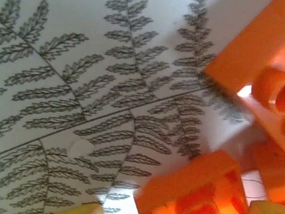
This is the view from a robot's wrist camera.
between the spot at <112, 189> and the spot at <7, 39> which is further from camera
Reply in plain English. Probably the spot at <112, 189>.
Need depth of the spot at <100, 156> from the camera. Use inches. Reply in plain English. It's 3.3 inches away.
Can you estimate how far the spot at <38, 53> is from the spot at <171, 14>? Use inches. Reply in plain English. Around 1.3 inches.
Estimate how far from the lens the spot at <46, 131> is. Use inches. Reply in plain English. Approximately 3.1 inches.
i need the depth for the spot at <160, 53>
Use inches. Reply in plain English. Approximately 3.0 inches.
